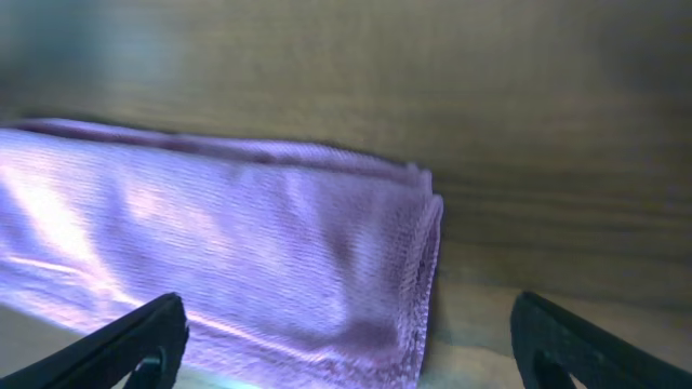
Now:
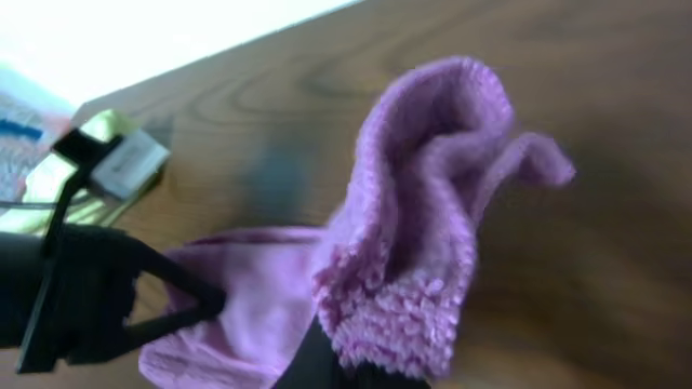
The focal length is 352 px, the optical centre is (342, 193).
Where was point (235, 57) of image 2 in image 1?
out of view
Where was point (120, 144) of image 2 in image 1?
moved
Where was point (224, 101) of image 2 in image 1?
out of view
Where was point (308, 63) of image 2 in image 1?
out of view
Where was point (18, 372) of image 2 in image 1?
out of view
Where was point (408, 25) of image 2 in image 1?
out of view
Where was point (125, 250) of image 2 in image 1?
moved
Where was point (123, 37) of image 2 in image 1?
out of view
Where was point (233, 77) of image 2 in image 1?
out of view
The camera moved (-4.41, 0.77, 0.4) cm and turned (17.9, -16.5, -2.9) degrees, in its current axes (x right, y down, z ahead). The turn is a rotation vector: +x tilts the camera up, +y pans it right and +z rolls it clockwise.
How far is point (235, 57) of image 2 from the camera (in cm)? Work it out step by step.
In image 1: out of view, so can't triangulate
Estimated depth ≈ 45.9 cm
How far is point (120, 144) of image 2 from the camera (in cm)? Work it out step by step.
In image 1: it moved, so can't triangulate
Estimated depth ≈ 20.2 cm
